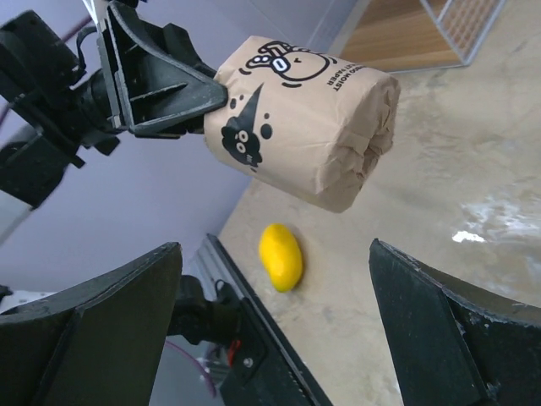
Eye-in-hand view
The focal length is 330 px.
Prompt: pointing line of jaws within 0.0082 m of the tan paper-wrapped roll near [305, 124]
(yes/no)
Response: No.

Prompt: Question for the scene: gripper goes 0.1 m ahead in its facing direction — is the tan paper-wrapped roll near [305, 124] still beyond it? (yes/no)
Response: No.

